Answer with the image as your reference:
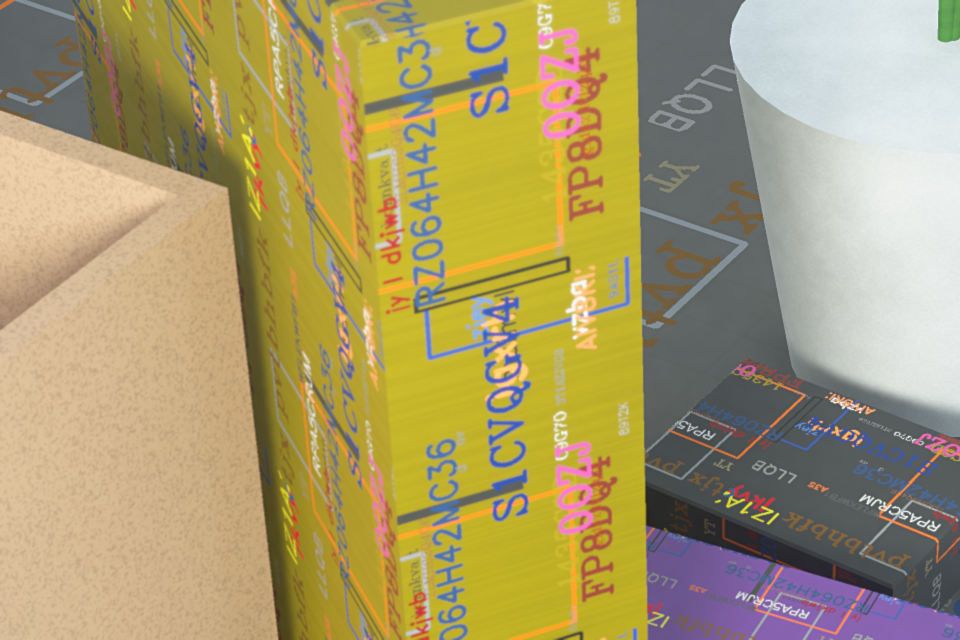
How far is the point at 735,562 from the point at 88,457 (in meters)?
0.231

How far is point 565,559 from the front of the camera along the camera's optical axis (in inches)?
23.79

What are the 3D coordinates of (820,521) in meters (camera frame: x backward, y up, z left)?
(-0.816, -0.055, -0.092)

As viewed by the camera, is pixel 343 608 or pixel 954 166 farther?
pixel 954 166

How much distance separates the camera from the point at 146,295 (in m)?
0.597

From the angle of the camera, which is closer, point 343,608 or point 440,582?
point 440,582

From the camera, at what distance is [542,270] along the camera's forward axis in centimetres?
56.3

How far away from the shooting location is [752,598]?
0.762m

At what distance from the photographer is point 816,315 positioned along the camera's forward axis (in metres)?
0.878

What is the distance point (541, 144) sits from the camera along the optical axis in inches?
21.53

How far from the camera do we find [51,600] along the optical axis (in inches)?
23.62

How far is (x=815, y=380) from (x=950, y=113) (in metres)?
0.109

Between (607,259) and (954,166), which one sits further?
(954,166)

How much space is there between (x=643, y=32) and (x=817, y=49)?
23.7 cm

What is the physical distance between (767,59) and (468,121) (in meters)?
0.330

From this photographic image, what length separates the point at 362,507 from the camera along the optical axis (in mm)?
606

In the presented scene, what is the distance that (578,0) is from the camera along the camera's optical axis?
533mm

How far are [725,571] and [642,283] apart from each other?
0.205 meters

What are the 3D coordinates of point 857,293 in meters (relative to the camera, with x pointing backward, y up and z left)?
(-0.857, 0.008, -0.108)

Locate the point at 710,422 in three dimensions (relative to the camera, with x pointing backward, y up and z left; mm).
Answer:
(-854, -29, -65)

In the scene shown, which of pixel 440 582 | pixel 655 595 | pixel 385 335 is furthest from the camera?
pixel 655 595

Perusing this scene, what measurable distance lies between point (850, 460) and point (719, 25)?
11.58 inches

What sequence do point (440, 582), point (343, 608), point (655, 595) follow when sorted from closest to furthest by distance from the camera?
1. point (440, 582)
2. point (343, 608)
3. point (655, 595)
